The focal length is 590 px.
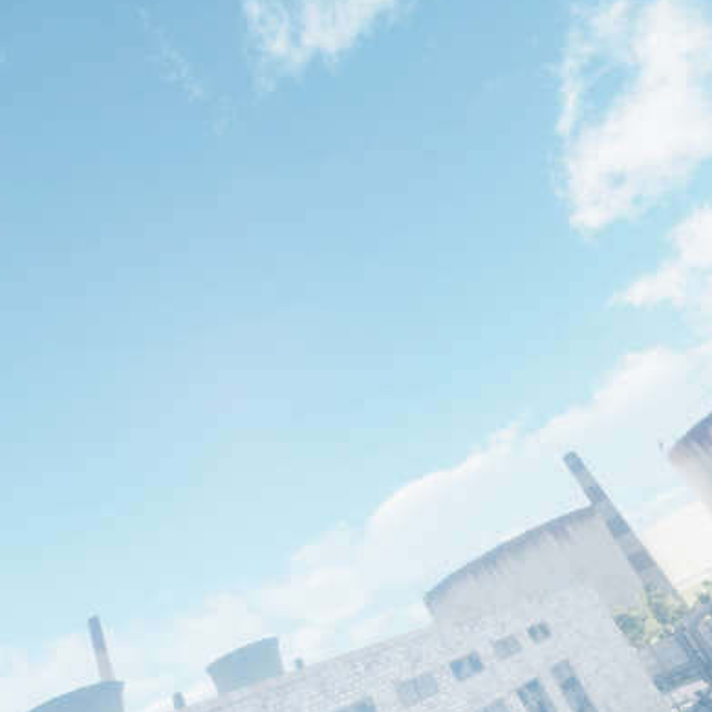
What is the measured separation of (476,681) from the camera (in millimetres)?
27654

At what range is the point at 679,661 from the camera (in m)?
53.9

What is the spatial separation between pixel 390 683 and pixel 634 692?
936 inches

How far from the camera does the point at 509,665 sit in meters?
30.4

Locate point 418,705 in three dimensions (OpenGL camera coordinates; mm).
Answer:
(2744, -15805, -23984)

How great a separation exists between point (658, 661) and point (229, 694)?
5364 centimetres

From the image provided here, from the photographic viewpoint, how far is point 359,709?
43.7 metres

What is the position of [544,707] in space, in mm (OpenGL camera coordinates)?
(10849, -20614, -31352)

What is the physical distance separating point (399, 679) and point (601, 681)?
19.1m

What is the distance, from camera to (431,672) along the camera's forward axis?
25971mm

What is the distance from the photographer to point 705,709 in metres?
32.7

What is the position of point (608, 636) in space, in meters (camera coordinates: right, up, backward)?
(18.32, -20.87, -40.54)

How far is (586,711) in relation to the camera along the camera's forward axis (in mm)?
32716

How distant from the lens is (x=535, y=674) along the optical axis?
31378 mm

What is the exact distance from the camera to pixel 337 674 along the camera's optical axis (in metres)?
22.3

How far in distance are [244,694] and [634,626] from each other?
187ft
